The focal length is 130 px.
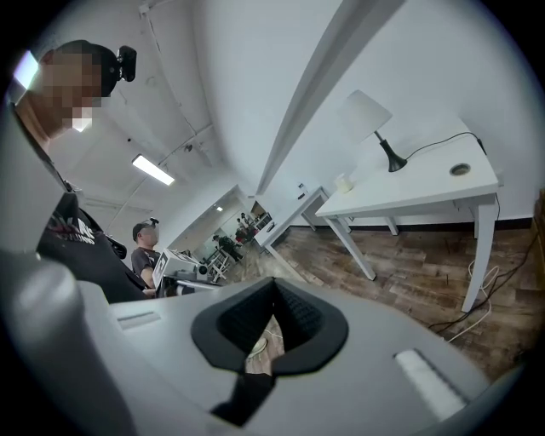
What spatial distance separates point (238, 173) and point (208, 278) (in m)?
3.44

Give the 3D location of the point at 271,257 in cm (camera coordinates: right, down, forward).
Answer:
(-9.3, 99.4, 292.6)

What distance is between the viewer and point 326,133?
0.91 metres

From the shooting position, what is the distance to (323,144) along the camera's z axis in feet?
3.34

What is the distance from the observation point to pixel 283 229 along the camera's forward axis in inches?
53.03

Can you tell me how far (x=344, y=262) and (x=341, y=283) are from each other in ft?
0.85

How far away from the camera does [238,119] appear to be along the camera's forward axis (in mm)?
1407

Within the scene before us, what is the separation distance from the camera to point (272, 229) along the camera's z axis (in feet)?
4.82

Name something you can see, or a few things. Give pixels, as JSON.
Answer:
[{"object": "standing person", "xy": [146, 247]}, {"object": "ceiling light", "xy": [152, 168]}]

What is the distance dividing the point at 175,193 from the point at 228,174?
1.66 metres

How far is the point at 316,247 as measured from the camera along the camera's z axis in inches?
74.88

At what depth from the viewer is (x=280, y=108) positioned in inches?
34.06

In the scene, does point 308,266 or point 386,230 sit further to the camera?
point 308,266

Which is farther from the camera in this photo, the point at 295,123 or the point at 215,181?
the point at 215,181

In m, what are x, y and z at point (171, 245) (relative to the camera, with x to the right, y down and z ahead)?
(-3.121, 0.916, 3.201)

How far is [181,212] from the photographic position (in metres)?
3.21

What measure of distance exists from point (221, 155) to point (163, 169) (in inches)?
62.97
